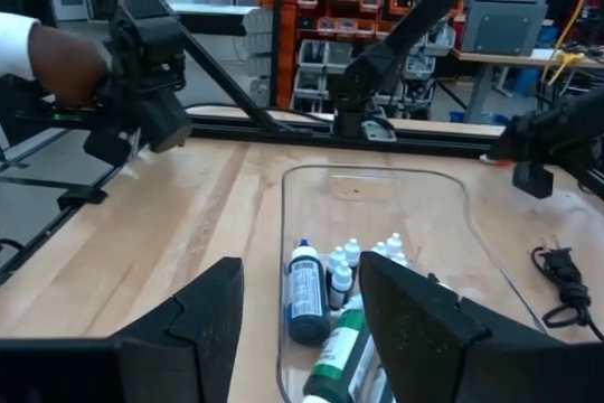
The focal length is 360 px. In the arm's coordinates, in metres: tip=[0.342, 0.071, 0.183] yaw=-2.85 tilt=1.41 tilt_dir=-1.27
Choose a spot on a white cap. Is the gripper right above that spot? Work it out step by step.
White cap: pixel (394, 244)
Spot straight below the gripper: below the image
Gap right in the image ≈ 0.109 m
Gap up in the image ≈ 0.196 m
Image right, in the arm's axes = (cos(yaw), sin(yaw)) = (cos(-2.85), sin(-2.85)) = (-0.958, -0.287)
Image up, in the arm's axes = (-sin(yaw), cos(yaw)) = (0.287, -0.958)
Move = gap right × image right + gap up × image up = 0.109 × (-0.958, -0.287) + 0.196 × (0.287, -0.958) = (-0.048, -0.219) m
Goal = tip + move = (0.342, 0.071) + (-0.048, -0.219) = (0.294, -0.148) m
Length of the move = √((-0.048)² + (-0.219)²) = 0.224 m
Lined up (within 0.02 m)? 0.224 ≥ 0.02, so no
